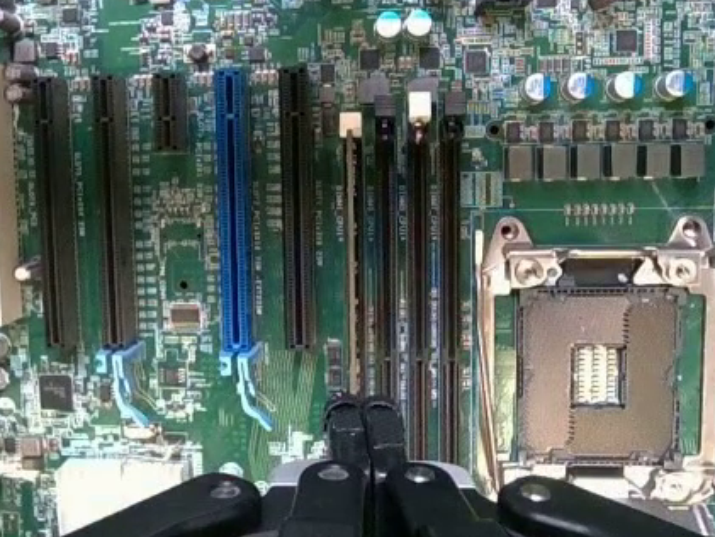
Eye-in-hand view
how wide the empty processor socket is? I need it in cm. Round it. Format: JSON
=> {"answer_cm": 5}
